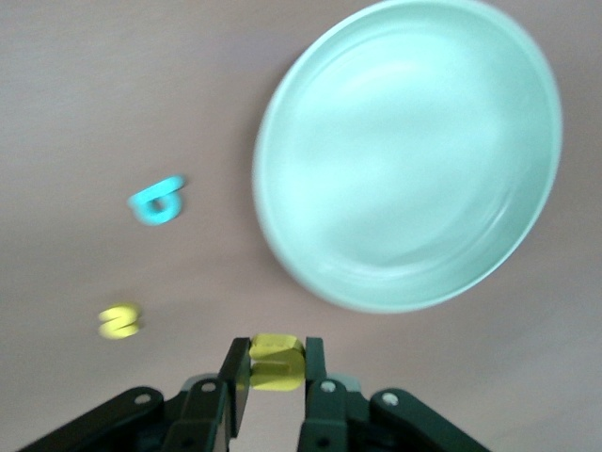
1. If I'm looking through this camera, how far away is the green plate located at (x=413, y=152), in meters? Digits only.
0.248
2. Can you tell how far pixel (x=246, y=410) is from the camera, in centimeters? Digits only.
30.9
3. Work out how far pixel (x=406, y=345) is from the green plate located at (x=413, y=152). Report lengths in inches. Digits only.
6.4
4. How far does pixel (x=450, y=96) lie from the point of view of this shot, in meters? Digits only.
0.238
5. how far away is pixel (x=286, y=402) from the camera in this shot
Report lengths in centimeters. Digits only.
31.2
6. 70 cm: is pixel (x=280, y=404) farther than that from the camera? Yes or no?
No.
